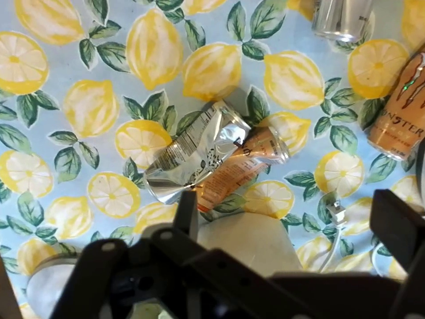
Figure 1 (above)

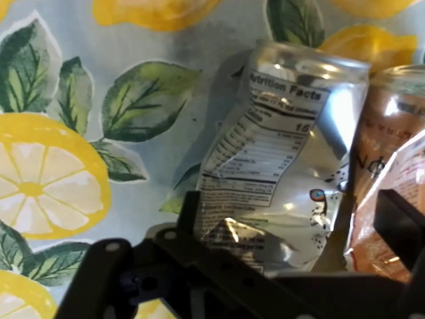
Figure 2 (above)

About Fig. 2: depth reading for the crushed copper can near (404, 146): 0.16 m
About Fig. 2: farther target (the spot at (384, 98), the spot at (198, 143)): The spot at (198, 143)
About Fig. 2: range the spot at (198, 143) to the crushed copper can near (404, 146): 0.11 m
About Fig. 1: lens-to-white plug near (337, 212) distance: 0.47 m
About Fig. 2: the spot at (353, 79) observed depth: 0.14 m
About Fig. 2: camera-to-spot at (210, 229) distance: 0.17 m
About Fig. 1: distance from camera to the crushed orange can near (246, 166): 0.43 m
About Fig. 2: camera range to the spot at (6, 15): 0.15 m
